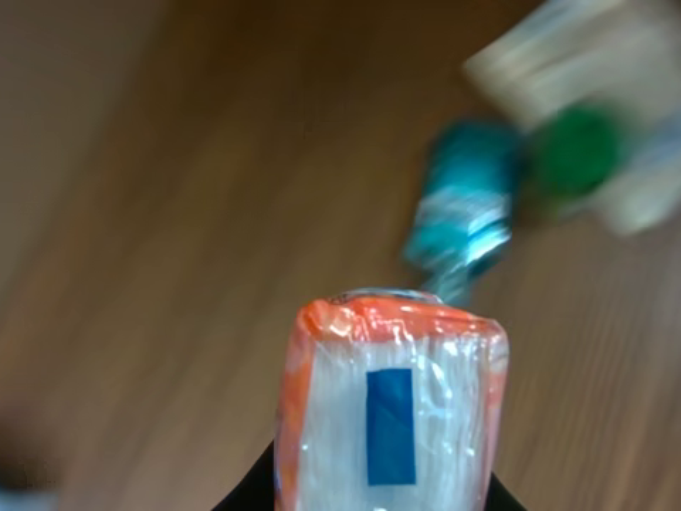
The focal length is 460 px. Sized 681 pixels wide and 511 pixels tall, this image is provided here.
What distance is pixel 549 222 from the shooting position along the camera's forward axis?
1.332ft

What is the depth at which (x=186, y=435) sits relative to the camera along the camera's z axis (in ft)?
1.417

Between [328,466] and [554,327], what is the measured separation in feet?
1.208

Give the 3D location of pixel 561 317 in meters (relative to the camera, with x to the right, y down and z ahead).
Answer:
(0.189, 0.053, 0.381)

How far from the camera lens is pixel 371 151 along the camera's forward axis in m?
0.470

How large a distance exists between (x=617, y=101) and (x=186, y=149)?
1.477 ft

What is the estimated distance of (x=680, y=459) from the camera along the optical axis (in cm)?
33.2

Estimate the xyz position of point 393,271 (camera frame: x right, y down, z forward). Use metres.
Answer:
(0.050, 0.015, 0.428)

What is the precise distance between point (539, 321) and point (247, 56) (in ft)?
1.419

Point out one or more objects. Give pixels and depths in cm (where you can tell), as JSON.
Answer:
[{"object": "orange-edged clear packet", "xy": [390, 405]}, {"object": "blurred teal bottle", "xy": [468, 210], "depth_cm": 39.6}]

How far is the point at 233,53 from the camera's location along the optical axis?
55.0 centimetres

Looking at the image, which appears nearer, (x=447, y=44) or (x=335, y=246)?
(x=335, y=246)

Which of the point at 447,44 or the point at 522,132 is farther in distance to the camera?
the point at 447,44

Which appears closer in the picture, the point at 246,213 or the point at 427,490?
the point at 427,490

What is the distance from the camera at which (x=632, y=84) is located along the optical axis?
42.2 centimetres

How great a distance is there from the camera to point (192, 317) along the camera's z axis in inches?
18.28

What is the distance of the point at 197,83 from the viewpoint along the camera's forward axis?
0.549m

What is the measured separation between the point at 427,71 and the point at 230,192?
0.245 meters
